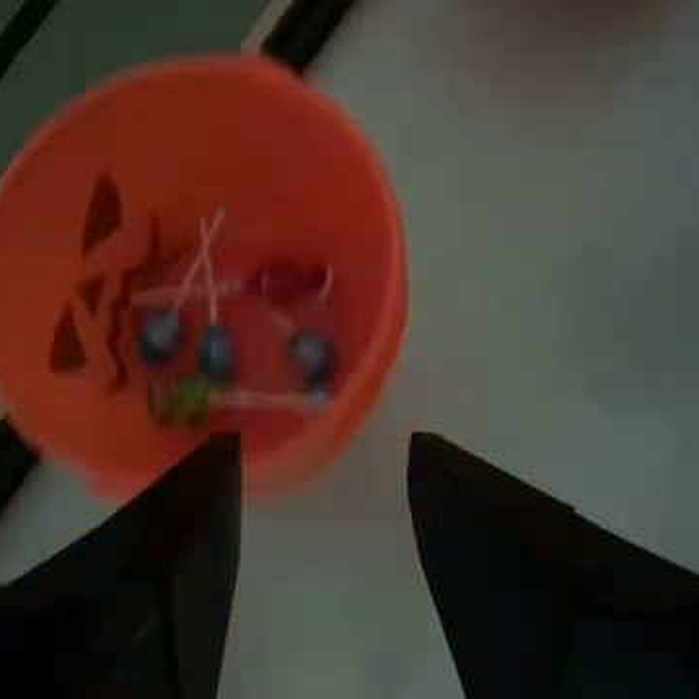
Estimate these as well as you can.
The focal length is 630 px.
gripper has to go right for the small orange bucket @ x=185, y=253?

no

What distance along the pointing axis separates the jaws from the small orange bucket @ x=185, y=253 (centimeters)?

20.8 centimeters

